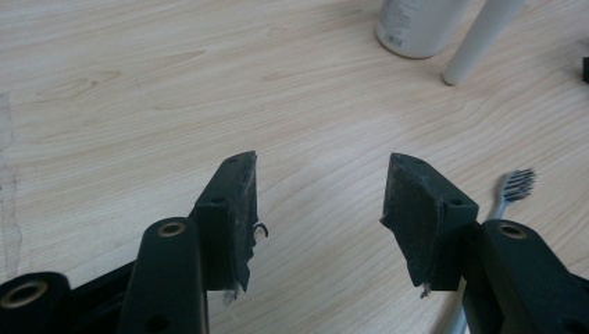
sensor-to-spot at [225, 251] distance: 7.5 centimeters.
the spot at [571, 17] depth value: 35.4 centimeters.
spatial distance the spot at [446, 306] to the spot at [57, 203]: 24.5 centimeters.
point-to-point distance the spot at [571, 17]–the spot at [445, 258]: 44.7 centimeters.
camera-to-spot at [446, 306] distance: 17.4 centimeters.
the spot at [264, 156] depth estimate: 21.8 centimeters.
depth of the spot at [57, 203]: 18.8 centimeters.
